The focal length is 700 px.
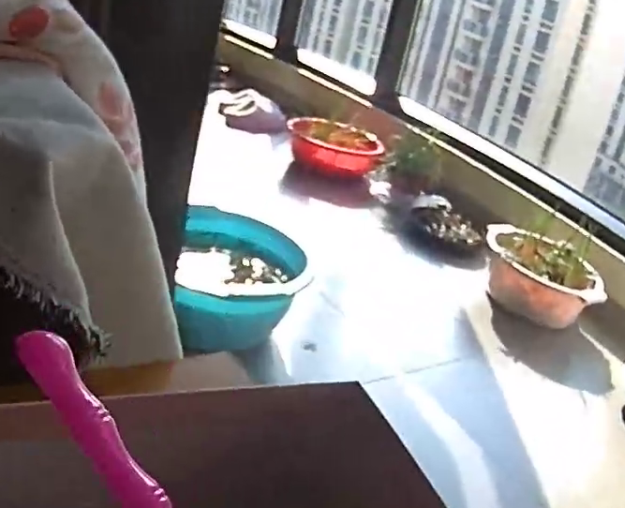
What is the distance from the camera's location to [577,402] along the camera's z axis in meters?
1.497

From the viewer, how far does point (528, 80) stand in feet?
7.564

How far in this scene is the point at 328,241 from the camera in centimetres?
187.3

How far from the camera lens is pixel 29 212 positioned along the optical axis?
0.806 ft

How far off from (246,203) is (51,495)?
1772mm

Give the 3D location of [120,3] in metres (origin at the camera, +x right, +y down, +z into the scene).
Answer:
(-0.209, -0.296, 0.756)

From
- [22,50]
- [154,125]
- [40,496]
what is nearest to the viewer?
[40,496]

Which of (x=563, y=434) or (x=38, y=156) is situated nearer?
(x=38, y=156)

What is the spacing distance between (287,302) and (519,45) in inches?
59.73

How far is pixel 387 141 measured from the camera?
2513 mm

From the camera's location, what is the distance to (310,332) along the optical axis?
1.452m

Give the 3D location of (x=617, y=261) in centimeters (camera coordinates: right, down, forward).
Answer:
(89.5, -0.6, 192.4)

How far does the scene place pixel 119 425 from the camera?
0.220 m

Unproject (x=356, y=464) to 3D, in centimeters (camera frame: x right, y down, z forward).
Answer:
(1.8, 7.9, 25.8)

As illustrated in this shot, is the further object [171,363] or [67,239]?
[171,363]

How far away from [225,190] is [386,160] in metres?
0.549

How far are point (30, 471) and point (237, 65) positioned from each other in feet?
10.328

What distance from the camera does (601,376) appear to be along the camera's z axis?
1633mm

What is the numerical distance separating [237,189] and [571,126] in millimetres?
1122

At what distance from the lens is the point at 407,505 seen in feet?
0.759

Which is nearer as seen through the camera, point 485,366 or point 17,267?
point 17,267

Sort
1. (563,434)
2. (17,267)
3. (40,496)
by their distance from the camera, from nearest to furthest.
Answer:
(40,496)
(17,267)
(563,434)

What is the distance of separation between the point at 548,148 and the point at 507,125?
18.3 cm
